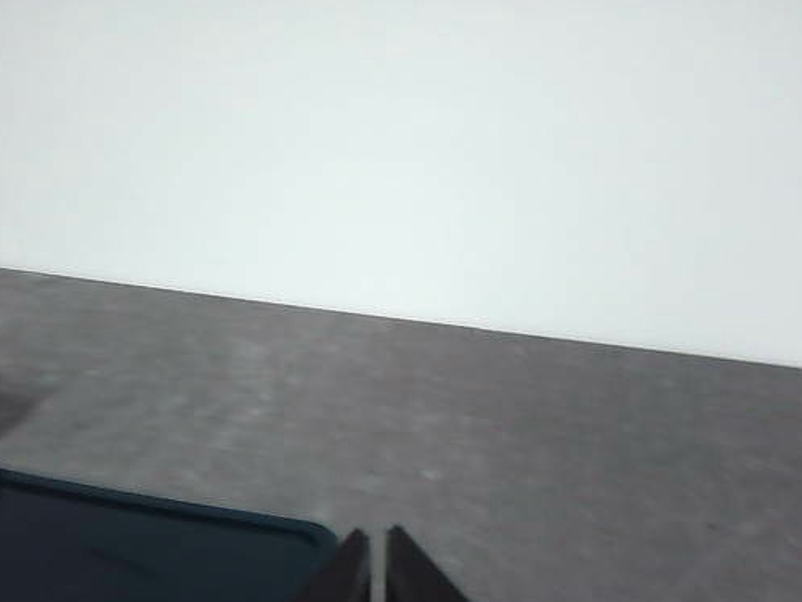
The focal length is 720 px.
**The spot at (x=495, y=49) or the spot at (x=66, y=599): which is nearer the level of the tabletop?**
the spot at (x=66, y=599)

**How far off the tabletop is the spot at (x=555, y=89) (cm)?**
~23.2 centimeters

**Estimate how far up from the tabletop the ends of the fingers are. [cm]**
~21.0 centimeters

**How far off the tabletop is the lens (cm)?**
~29.3 centimeters

